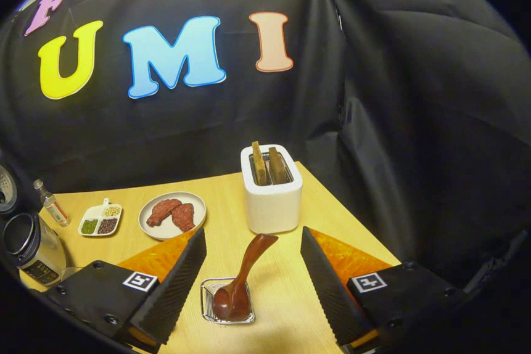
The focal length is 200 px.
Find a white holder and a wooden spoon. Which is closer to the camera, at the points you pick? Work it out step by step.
White holder: pixel (274, 198), depth ≈ 36.6 cm
Wooden spoon: pixel (230, 297), depth ≈ 19.7 cm
Comparison: 19.7 < 36.6
Answer: wooden spoon
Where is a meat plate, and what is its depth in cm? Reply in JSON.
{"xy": [168, 230], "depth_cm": 42.7}
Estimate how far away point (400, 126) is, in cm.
61.2
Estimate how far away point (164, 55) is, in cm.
55.8
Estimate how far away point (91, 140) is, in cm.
55.3
